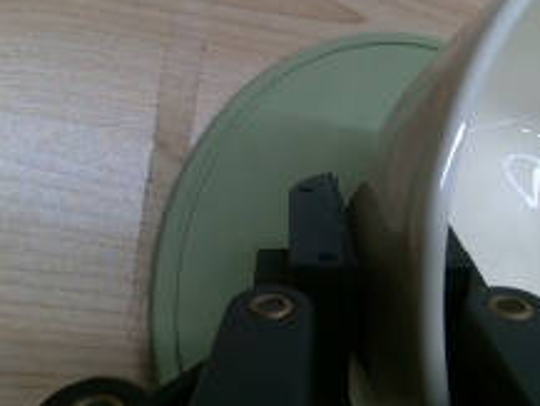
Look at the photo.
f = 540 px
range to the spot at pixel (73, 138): 13 cm
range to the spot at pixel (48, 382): 12 cm
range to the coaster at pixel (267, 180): 14 cm
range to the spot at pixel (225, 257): 13 cm
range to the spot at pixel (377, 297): 8 cm
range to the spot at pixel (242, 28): 15 cm
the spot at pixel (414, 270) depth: 7 cm
